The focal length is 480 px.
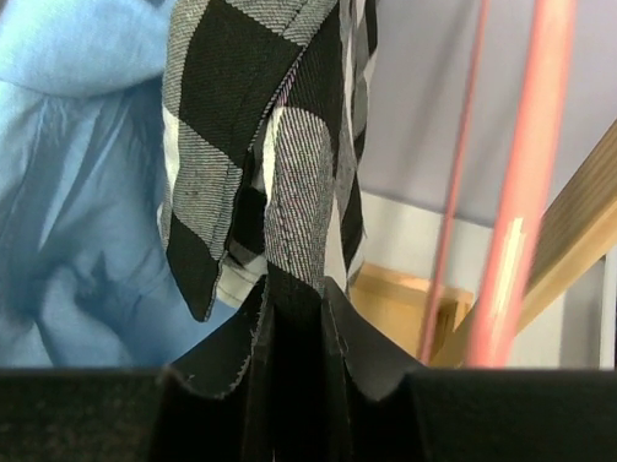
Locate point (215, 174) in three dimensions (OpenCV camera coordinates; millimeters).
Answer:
(-27, -16, 136)

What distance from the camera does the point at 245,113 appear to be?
124mm

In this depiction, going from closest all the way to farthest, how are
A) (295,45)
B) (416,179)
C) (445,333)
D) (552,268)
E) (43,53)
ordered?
(295,45), (43,53), (552,268), (445,333), (416,179)

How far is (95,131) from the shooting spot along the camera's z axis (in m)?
0.18

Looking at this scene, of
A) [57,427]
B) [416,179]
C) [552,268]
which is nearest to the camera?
[57,427]

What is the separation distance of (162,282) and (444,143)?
1.353ft

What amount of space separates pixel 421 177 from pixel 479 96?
6.12 inches

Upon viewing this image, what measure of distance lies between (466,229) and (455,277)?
7.8 centimetres

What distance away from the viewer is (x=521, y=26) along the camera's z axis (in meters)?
0.42

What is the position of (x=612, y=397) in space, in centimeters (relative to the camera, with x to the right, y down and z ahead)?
(2.1, 1.1, 3.3)

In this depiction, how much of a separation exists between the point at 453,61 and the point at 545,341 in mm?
356

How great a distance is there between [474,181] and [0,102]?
55.7 centimetres

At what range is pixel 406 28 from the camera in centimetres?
45.9

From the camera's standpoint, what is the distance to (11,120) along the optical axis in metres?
0.15

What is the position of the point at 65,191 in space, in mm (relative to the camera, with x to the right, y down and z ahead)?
(-93, -15, 181)

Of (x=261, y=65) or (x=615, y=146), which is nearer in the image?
(x=261, y=65)

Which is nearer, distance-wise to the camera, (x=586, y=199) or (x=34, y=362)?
(x=34, y=362)

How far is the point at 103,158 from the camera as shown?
18.8cm

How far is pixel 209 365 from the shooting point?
0.267 ft

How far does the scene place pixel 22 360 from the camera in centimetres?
18.7

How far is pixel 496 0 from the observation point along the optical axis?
411mm

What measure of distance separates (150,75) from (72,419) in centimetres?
15.9

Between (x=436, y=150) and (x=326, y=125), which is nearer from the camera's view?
(x=326, y=125)
